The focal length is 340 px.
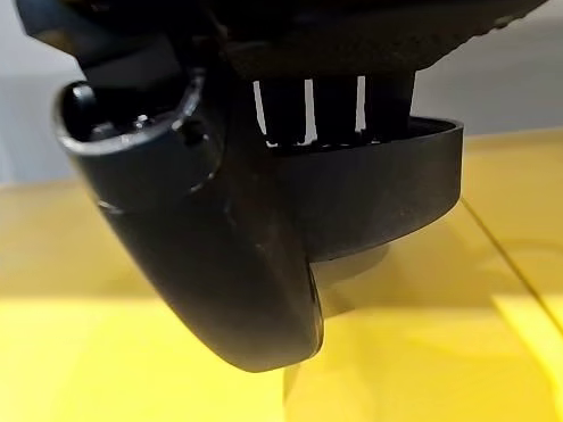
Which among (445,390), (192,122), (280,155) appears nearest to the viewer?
(192,122)

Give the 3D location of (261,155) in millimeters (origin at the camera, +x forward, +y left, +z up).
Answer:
(62, 4, 10)

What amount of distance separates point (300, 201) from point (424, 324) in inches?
4.44

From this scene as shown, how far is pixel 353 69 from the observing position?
73 mm

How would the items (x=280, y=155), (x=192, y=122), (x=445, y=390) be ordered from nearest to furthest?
(x=192, y=122)
(x=280, y=155)
(x=445, y=390)

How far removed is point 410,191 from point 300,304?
4.5 cm

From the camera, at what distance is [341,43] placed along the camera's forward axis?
60 mm

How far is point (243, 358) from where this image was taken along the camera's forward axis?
7.3cm

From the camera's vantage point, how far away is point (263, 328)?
6.7cm

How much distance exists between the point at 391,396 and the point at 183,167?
0.127 m

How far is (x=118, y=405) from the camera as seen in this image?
5.82 inches

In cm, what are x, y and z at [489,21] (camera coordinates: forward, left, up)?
(5.1, -3.2, 3.0)

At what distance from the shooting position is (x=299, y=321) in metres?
0.070

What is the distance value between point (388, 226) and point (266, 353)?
0.045m

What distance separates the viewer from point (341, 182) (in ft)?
0.278

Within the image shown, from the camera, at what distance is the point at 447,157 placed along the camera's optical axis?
9.7 cm

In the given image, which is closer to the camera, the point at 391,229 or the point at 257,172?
the point at 257,172

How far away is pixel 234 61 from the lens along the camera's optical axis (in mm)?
62

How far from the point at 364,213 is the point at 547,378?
4.30 inches

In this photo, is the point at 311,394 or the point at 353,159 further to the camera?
the point at 311,394

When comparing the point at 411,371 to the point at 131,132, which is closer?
the point at 131,132

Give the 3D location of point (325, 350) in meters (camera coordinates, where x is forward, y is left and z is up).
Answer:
(0.155, -0.020, -0.063)

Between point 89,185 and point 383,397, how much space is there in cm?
13.0
